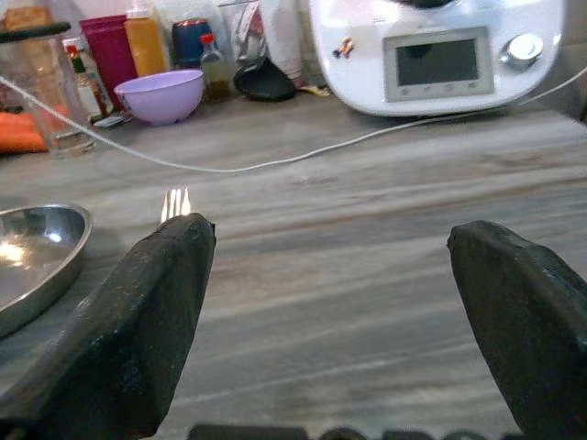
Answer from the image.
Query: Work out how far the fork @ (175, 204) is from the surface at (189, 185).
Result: 42 mm
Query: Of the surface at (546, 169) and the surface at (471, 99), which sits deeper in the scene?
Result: the surface at (471, 99)
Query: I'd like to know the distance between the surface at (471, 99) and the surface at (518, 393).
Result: 411 mm
